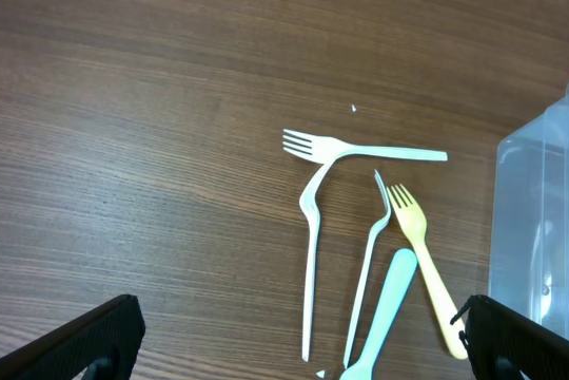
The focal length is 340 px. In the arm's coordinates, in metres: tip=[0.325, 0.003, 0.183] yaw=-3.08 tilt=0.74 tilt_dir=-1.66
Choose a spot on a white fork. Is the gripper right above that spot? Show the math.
White fork: at (320, 149)
Spot straight below the gripper: (272, 296)
Error right in the picture ≈ 0.040 m
Error up in the picture ≈ 0.133 m
Picture right, in the arm's axes = (cos(yaw), sin(yaw)) = (cos(-3.08), sin(-3.08)) = (-0.998, -0.062)
Picture up, in the arm's axes = (-sin(yaw), cos(yaw)) = (0.062, -0.998)
Move = error right * picture right + error up * picture up = 0.040 * (-0.998, -0.062) + 0.133 * (0.062, -0.998) = (-0.032, -0.135) m
Target = tip + move = (0.325, 0.003) + (-0.032, -0.135) = (0.293, -0.132) m
Distance to move = sqrt((-0.032)^2 + (-0.135)^2) = 0.139 m
Lined up (within 0.02 m)? 0.139 >= 0.02, so no
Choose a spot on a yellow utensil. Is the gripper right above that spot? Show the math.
Yellow utensil: at (409, 214)
Spot straight below the gripper: (272, 296)
Error right in the picture ≈ 0.123 m
Error up in the picture ≈ 0.073 m
Picture right, in the arm's axes = (cos(yaw), sin(yaw)) = (cos(-3.08), sin(-3.08)) = (-0.998, -0.062)
Picture up, in the arm's axes = (-sin(yaw), cos(yaw)) = (0.062, -0.998)
Move = error right * picture right + error up * picture up = 0.123 * (-0.998, -0.062) + 0.073 * (0.062, -0.998) = (-0.118, -0.080) m
Target = tip + move = (0.325, 0.003) + (-0.118, -0.080) = (0.207, -0.077) m
Distance to move = sqrt((-0.118)^2 + (-0.080)^2) = 0.143 m
Lined up (within 0.02 m)? 0.143 >= 0.02, so no
